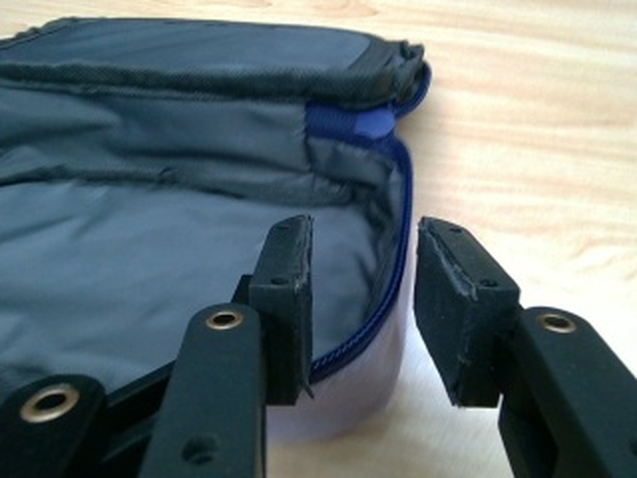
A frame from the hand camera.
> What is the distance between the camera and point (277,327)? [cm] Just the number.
7.4
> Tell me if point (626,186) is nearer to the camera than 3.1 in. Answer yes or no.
no
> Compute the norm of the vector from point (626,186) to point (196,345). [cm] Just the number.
17.7
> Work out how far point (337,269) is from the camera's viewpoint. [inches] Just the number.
5.9
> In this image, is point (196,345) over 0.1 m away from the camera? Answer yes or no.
no
